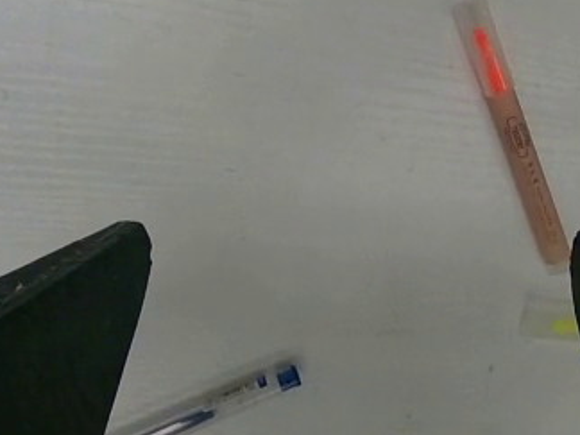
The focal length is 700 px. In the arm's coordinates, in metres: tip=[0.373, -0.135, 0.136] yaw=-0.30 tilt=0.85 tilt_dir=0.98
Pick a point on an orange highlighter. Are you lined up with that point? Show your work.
Orange highlighter: at (473, 18)
Going straight down, the gripper lands at: (271, 182)
Offset right in the picture ≈ 0.078 m
Offset up in the picture ≈ 0.062 m
Picture right, in the arm's axes = (cos(yaw), sin(yaw)) = (cos(-0.30), sin(-0.30)) = (0.955, -0.296)
Picture up, in the arm's axes = (-sin(yaw), cos(yaw)) = (0.296, 0.955)
Move = offset right * picture right + offset up * picture up = 0.078 * (0.955, -0.296) + 0.062 * (0.296, 0.955) = (0.093, 0.036) m
Target = tip + move = (0.373, -0.135) + (0.093, 0.036) = (0.466, -0.099) m
Distance to move = sqrt(0.093^2 + 0.036^2) = 0.100 m
Lined up (within 0.02 m)? 0.100 >= 0.02, so no
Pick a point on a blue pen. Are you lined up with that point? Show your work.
Blue pen: at (274, 380)
Going straight down, the gripper lands at: (271, 182)
Offset right in the picture ≈ 0.001 m
Offset up in the picture ≈ -0.077 m
Picture right, in the arm's axes = (cos(yaw), sin(yaw)) = (cos(-0.30), sin(-0.30)) = (0.955, -0.296)
Picture up, in the arm's axes = (-sin(yaw), cos(yaw)) = (0.296, 0.955)
Move = offset right * picture right + offset up * picture up = 0.001 * (0.955, -0.296) + (-0.077) * (0.296, 0.955) = (-0.022, -0.074) m
Target = tip + move = (0.373, -0.135) + (-0.022, -0.074) = (0.351, -0.209) m
Distance to move = sqrt((-0.022)^2 + (-0.074)^2) = 0.077 m
Lined up (within 0.02 m)? 0.077 >= 0.02, so no
